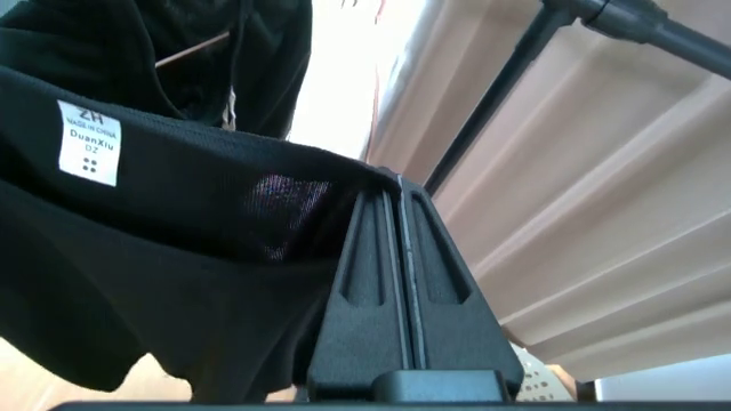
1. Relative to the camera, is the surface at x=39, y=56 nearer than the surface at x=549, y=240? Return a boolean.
True
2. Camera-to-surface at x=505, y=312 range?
~98.4cm
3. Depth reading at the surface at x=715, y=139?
~56.4cm
